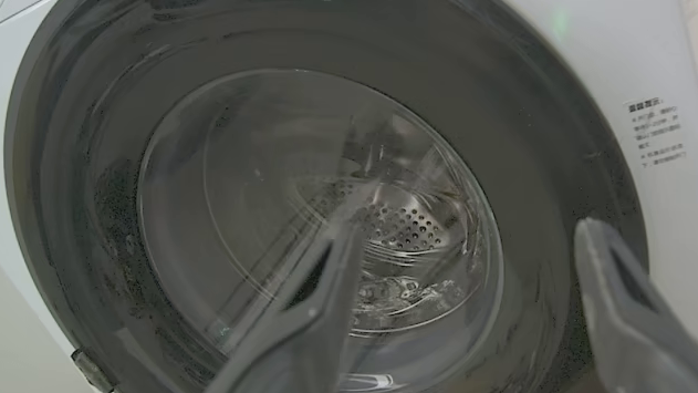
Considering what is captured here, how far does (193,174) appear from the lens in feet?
1.61

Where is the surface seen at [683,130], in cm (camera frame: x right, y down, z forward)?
(21.9, -4.5, 32.7)

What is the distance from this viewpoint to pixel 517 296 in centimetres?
39.2

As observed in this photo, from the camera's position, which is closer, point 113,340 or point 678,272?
point 678,272

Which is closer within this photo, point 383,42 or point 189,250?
point 383,42

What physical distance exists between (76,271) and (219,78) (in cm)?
22.0

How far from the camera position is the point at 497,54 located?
304mm

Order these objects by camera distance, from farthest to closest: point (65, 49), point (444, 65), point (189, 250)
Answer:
point (189, 250) → point (65, 49) → point (444, 65)

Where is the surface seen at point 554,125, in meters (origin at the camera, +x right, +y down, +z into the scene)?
(0.122, -0.043, 0.312)

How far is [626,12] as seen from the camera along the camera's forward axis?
12.35 inches

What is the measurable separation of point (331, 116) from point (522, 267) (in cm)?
18.6

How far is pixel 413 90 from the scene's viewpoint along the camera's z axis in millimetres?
348

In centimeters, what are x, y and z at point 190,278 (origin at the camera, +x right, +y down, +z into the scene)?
(-13.9, 7.4, 52.4)

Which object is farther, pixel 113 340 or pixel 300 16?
pixel 113 340

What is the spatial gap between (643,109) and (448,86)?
5.15 inches

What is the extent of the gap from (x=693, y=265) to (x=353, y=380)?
1.049ft

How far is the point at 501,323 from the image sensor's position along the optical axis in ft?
1.36

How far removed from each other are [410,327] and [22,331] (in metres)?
1.33

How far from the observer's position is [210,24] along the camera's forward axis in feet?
1.26

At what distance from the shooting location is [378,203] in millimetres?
471

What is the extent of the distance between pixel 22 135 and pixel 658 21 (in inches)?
18.16

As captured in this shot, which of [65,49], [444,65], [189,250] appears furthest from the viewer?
[189,250]

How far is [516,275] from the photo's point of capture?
1.264 feet
